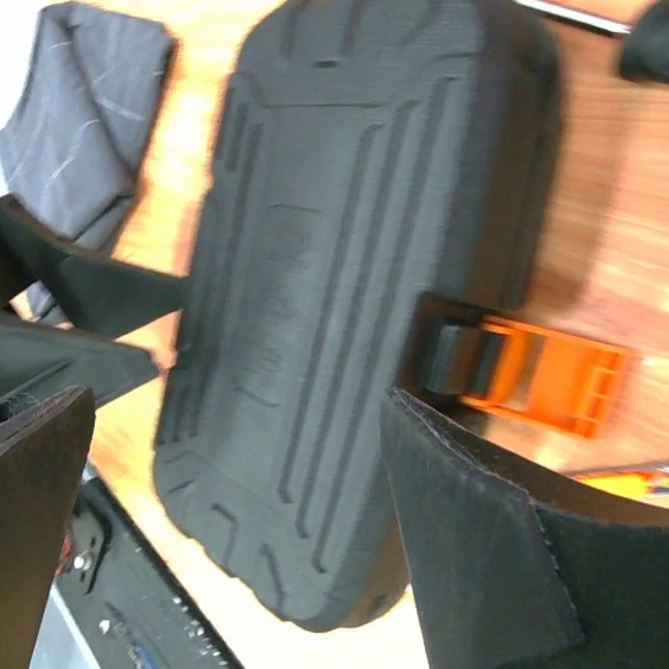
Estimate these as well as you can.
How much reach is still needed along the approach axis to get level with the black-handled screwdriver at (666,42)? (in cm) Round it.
roughly 10 centimetres
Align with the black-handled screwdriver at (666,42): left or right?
right
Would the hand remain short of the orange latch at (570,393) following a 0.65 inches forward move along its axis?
yep
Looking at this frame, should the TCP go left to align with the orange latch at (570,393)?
nope
